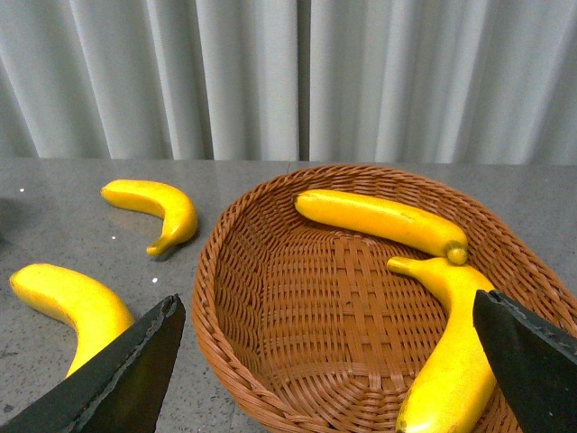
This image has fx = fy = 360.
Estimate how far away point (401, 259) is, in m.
0.344
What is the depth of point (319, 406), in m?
0.231
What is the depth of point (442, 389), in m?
0.203
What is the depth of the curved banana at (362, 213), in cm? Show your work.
Real size ≈ 17.7 cm
Edges: (298, 194), (466, 245)
Size in pixels = √((466 − 298)² + (245 − 194)²) = 176 px
Distance = focal length × real size / size in pixels = 360 × 17.7 / 176 = 36.2 cm
